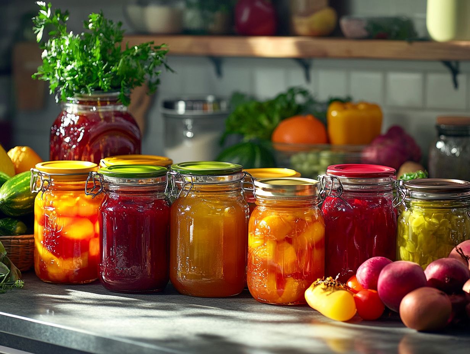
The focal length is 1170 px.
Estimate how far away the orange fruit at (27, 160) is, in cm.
173.5
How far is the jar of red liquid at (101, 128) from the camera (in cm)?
166.8
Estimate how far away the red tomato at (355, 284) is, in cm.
140.3
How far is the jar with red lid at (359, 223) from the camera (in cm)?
145.6
